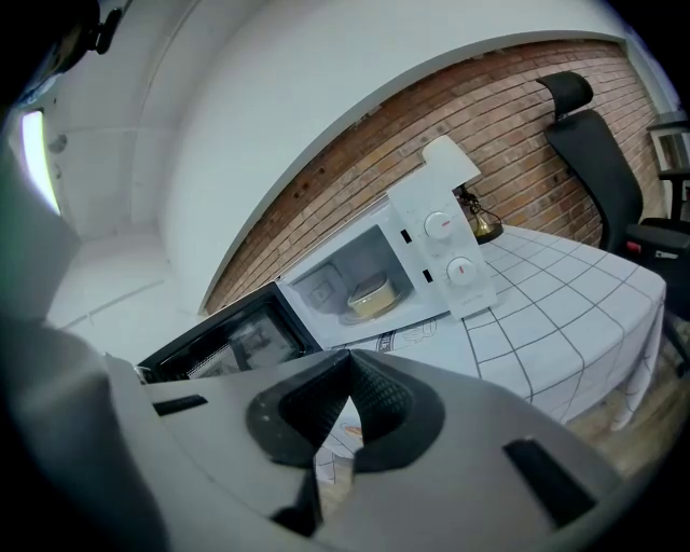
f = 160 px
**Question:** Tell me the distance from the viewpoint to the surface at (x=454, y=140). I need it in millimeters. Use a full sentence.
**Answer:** From the viewpoint of this photo, the surface at (x=454, y=140) is 471 millimeters away.

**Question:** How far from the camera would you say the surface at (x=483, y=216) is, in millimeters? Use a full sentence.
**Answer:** Relative to the camera, the surface at (x=483, y=216) sits at a depth of 463 millimeters.

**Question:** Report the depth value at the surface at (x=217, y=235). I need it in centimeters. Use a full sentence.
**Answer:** Relative to the camera, the surface at (x=217, y=235) sits at a depth of 97.0 centimeters.

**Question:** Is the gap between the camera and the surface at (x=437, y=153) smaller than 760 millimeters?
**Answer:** Yes

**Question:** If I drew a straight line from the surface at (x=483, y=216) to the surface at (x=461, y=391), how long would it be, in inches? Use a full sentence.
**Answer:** A string stretched from the surface at (x=483, y=216) to the surface at (x=461, y=391) would measure 25.6 inches.

